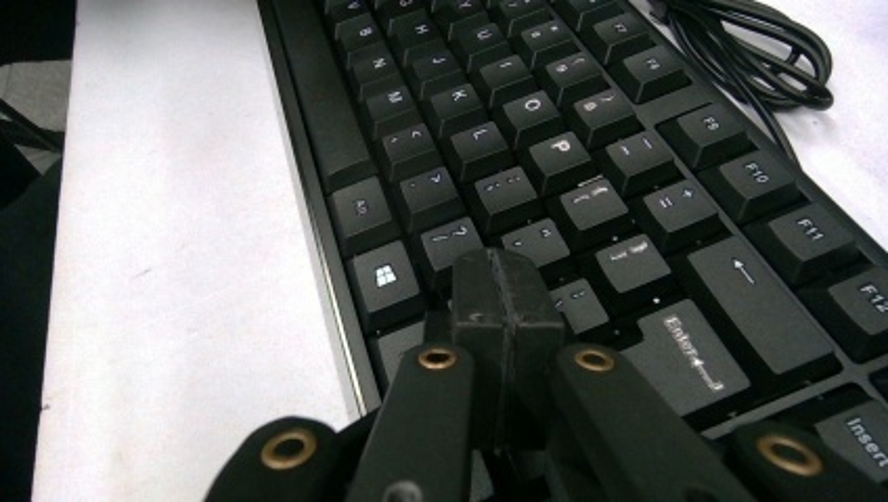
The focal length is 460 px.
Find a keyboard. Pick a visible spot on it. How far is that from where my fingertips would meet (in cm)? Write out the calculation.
Where the fingertips would meet: pixel (479, 277), depth ≈ 11.2 cm
Keyboard: pixel (509, 124), depth ≈ 13.8 cm
Ahead = object depth − fingertip depth = 13.8 − 11.2 = 2.6 cm
Right of the fingertips ≈ 1.1 cm
Down from the fingertips ≈ -4.5 cm
Straight-line distance = √(ahead² + right² + down²) = √(2.6² + 1.1² + (-4.5)²) = 5.3 cm
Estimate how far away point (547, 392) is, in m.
0.072
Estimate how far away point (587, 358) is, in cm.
6.8
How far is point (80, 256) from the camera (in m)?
0.159
